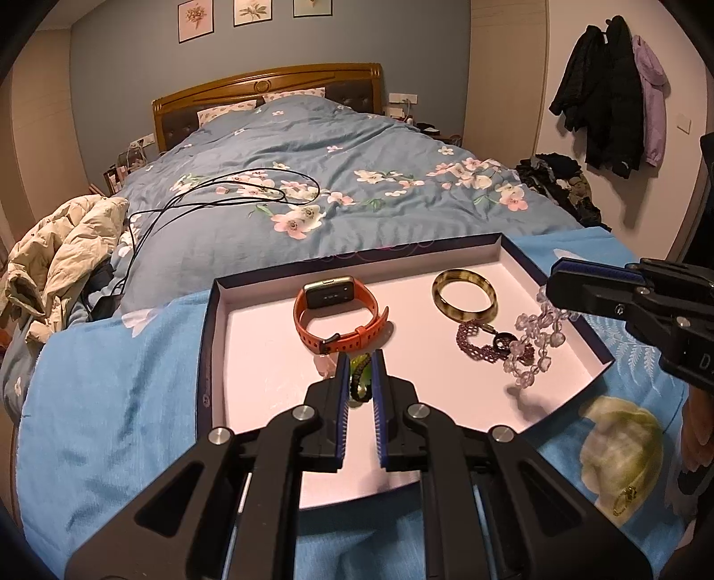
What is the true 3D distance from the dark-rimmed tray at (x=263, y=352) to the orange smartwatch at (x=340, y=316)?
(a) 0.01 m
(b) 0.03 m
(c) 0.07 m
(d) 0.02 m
(c) 0.07 m
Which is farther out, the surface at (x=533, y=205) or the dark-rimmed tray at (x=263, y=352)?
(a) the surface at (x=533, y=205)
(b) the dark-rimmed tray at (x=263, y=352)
(a) the surface at (x=533, y=205)
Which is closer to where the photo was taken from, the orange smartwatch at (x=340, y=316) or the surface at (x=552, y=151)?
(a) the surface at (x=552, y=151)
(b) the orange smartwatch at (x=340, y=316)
(b) the orange smartwatch at (x=340, y=316)
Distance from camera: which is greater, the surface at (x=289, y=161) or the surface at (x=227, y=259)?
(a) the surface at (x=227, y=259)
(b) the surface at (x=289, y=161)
(b) the surface at (x=289, y=161)
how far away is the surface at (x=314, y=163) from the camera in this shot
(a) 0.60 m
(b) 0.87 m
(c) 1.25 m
(b) 0.87 m
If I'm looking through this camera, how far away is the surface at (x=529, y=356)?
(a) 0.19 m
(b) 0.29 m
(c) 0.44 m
(a) 0.19 m
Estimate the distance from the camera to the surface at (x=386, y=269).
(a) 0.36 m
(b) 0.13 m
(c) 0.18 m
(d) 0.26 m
(d) 0.26 m
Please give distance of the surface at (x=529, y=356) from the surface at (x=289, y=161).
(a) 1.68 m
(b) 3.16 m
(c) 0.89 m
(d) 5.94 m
(c) 0.89 m
